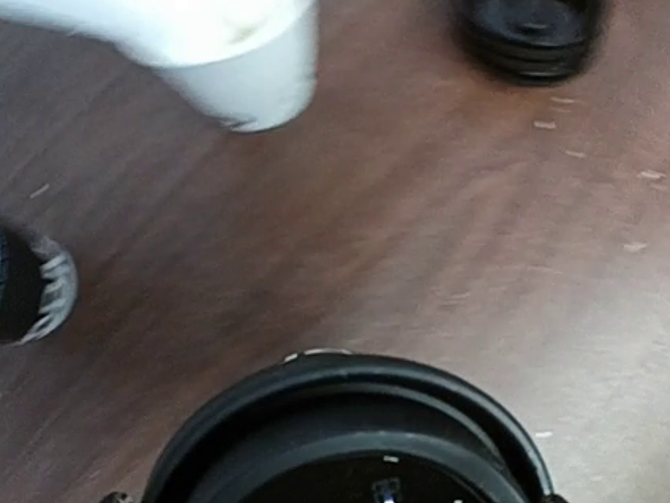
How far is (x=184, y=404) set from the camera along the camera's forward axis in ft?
0.950

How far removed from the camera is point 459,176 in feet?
0.979

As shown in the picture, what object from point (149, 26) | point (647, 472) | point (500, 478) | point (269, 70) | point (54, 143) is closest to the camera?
point (500, 478)

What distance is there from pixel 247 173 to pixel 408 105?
0.104 metres

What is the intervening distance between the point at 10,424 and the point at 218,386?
0.154 metres

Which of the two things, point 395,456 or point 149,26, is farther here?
point 149,26

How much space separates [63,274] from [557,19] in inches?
13.02

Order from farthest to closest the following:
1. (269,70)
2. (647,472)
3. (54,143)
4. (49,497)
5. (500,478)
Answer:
(54,143) > (49,497) > (647,472) > (269,70) > (500,478)

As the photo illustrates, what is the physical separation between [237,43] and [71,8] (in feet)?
0.233

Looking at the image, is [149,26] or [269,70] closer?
[149,26]

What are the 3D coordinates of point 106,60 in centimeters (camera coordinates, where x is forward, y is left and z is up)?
(33.0, 15.8, 13.2)

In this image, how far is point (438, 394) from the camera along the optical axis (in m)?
0.092

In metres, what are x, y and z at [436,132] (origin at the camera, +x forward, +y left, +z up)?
(0.303, -0.060, 0.070)

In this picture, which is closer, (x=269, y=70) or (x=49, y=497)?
(x=269, y=70)

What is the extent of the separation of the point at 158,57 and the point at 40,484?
274 millimetres

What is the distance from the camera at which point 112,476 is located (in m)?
0.285

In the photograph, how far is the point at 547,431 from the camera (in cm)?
27.2

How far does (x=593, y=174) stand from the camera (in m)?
0.293

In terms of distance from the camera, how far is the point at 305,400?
0.088 meters

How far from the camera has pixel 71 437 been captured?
29.1 cm

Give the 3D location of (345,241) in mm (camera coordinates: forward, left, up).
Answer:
(297, -6, 6)

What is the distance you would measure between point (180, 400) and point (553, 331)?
216 mm

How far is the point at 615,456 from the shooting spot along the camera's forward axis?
0.870 ft
